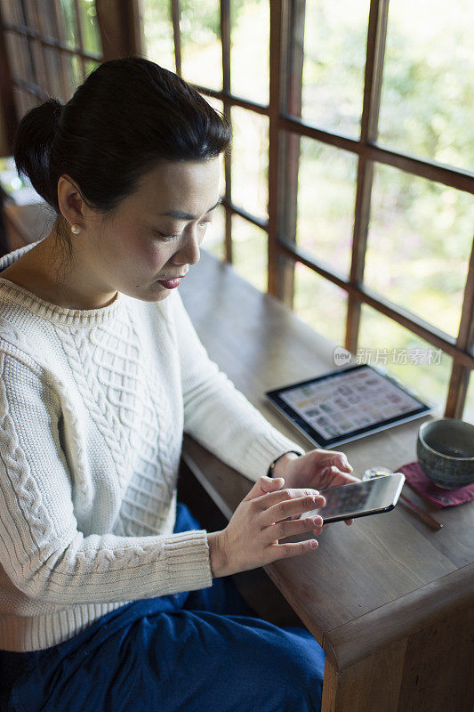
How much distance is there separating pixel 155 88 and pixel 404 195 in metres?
0.77

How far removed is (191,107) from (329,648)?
0.72m

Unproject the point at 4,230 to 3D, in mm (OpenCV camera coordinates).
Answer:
(-1151, -620, 3025)

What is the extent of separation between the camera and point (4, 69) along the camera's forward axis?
381cm

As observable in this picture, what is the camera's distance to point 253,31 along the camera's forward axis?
1579 millimetres

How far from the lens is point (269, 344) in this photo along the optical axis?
1.50 meters

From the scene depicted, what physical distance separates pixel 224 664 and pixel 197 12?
1.72 metres

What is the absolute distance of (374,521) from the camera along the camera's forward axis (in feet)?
3.19

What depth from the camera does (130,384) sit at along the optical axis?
104cm

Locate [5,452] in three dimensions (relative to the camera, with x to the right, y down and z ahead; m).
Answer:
(-0.30, 0.13, 0.80)

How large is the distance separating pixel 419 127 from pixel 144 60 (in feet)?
2.23

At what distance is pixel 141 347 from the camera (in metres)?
1.08

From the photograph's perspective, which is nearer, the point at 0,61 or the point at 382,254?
the point at 382,254

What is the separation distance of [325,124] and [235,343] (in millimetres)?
563

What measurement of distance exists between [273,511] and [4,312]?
18.7 inches

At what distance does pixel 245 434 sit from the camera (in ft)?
3.71

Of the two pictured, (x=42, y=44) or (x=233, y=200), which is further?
(x=42, y=44)

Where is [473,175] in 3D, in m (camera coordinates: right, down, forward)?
(0.41, -0.31, 1.06)

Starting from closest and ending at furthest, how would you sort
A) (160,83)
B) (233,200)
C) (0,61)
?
(160,83)
(233,200)
(0,61)

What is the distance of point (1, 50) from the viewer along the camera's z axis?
378 cm

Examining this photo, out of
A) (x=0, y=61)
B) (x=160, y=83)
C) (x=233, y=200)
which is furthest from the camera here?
(x=0, y=61)

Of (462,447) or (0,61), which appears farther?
(0,61)

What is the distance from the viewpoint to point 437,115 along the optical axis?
125 cm
